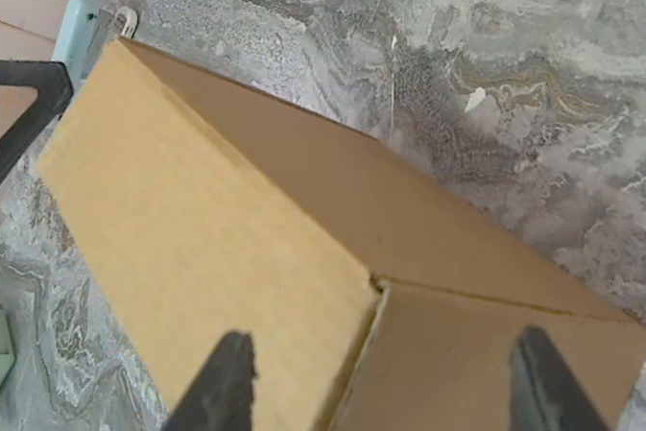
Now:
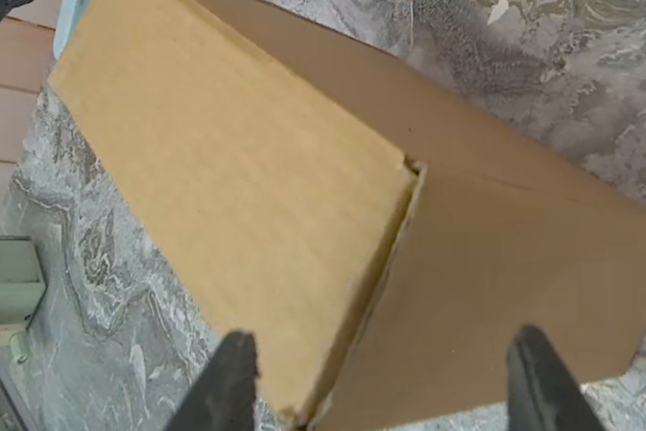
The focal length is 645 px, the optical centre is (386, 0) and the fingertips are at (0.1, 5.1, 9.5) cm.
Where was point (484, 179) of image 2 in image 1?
[447, 294]
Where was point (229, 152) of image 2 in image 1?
[208, 255]
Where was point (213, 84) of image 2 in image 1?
[194, 186]
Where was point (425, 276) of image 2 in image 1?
[390, 388]
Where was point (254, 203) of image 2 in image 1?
[229, 309]
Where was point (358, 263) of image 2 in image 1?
[323, 379]
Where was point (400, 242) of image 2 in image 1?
[363, 360]
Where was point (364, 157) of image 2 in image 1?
[334, 273]
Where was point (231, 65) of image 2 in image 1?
[213, 169]
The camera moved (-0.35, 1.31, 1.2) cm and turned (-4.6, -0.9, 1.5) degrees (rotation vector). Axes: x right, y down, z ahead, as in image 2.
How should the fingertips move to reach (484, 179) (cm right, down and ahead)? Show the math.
Match in image 1: (447, 294)
Lens distortion: small, but non-square pixels can throw off triangulation
Depth ≈ 12.9 cm
Right of the camera ≈ 2.0 cm
Down from the camera ≈ 3.3 cm
From the fingertips = (right, down, depth) - fingertips = (2.0, 3.3, 12.9) - (0.1, 5.1, 9.5) = (1.9, -1.8, 3.4) cm
Would closing now pinch that exact spot? no
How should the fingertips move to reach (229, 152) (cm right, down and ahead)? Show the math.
Match in image 1: (208, 255)
Lens distortion: small, but non-square pixels can throw off triangulation
Depth ≈ 14.9 cm
Right of the camera ≈ -3.6 cm
Down from the camera ≈ 3.3 cm
From the fingertips = (right, down, depth) - fingertips = (-3.6, 3.3, 14.9) - (0.1, 5.1, 9.5) = (-3.7, -1.8, 5.4) cm
Would closing now pinch that exact spot? no
